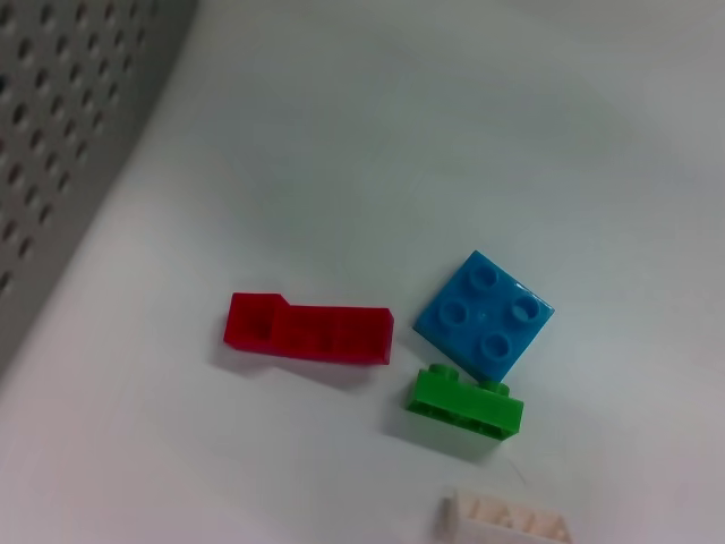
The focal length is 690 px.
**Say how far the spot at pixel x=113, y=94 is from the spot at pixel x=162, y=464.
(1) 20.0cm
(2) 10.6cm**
2

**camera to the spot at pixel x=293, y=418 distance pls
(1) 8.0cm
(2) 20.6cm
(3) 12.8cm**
2

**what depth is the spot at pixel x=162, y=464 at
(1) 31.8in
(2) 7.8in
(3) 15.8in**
2

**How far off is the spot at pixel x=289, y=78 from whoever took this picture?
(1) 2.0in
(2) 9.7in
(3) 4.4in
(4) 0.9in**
2

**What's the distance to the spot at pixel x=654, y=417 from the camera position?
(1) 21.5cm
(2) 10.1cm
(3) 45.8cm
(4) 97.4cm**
1

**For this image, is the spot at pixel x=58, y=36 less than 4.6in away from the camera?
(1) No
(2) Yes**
1

